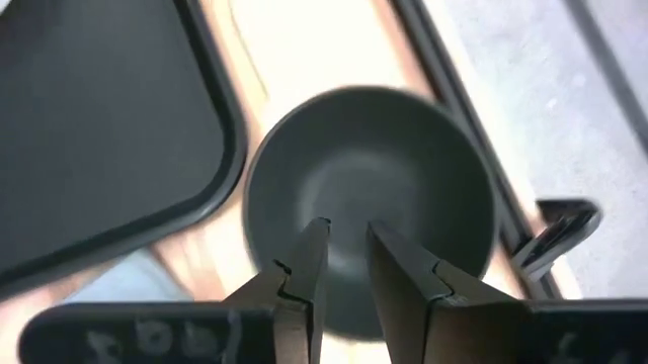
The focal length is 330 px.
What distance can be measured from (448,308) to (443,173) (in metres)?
0.18

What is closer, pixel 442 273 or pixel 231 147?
pixel 442 273

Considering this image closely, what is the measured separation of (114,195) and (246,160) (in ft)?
0.34

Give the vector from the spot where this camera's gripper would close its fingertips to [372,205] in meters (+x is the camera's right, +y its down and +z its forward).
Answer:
(0.026, -0.001, 0.138)

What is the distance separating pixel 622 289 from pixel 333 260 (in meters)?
1.23

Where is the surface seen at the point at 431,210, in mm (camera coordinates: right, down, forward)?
(77, 20, 234)

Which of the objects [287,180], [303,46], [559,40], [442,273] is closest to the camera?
[442,273]

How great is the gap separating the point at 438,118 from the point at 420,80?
80 mm

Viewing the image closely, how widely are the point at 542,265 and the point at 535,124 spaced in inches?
39.24

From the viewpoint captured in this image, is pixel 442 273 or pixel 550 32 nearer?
pixel 442 273

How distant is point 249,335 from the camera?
34 millimetres

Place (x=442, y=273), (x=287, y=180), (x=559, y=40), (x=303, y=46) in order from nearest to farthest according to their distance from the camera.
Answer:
1. (x=442, y=273)
2. (x=287, y=180)
3. (x=303, y=46)
4. (x=559, y=40)

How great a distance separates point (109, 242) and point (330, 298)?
0.533 ft

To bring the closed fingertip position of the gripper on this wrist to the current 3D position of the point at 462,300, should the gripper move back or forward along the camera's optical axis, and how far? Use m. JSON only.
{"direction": "back", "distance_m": 0.051}

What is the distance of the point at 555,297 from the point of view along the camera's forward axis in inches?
9.82

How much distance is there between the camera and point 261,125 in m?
0.26

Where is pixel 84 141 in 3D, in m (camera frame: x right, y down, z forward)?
(-0.183, -0.032, 0.250)

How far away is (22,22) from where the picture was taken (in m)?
0.26

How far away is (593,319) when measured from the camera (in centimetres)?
3.4

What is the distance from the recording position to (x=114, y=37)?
259 millimetres

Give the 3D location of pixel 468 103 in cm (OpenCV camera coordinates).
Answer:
(11.5, -6.3, 26.0)

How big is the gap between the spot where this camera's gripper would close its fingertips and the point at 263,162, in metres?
0.10

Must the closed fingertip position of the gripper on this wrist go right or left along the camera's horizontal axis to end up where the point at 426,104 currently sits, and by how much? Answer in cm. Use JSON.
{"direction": "right", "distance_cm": 5.3}

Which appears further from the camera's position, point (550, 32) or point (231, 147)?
point (550, 32)

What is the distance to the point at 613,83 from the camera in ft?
3.52

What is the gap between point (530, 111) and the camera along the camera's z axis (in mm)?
1046

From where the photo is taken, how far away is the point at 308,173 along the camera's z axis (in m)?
0.24
